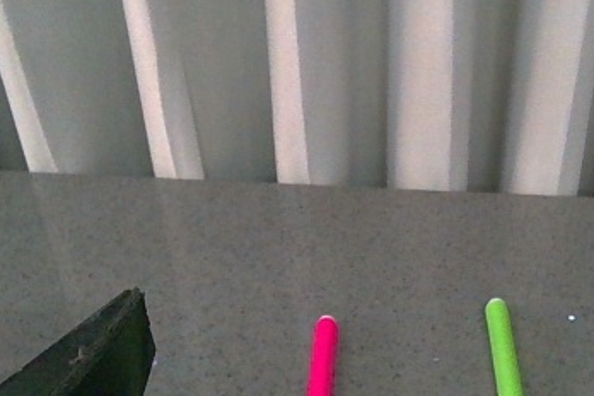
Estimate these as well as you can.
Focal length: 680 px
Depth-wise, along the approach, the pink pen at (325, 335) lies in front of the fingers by 10 inches.
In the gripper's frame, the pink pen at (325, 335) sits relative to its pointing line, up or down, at 10 inches down.
